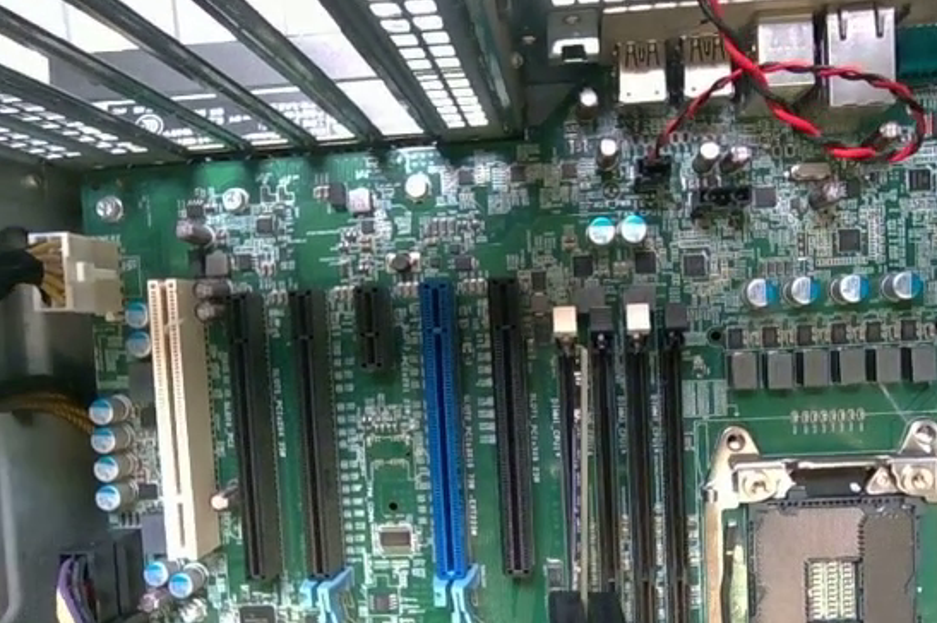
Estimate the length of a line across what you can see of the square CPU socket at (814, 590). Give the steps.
True size: about 4.9 cm
Edges: (751, 592), (914, 589)
Apparent size = sqrt((914 - 751)^2 + (592 - 589)^2) = 163 px
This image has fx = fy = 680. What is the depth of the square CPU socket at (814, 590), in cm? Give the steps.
Depth = focal length * true size / apparent size = 680 * 4.9 / 163 = 20.4 cm
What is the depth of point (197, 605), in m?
0.219
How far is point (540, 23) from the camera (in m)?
0.174
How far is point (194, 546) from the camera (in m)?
0.204
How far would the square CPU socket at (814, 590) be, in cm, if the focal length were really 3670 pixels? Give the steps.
Depth = focal length * true size / apparent size = 3670 * 4.9 / 163 = 110.3 cm
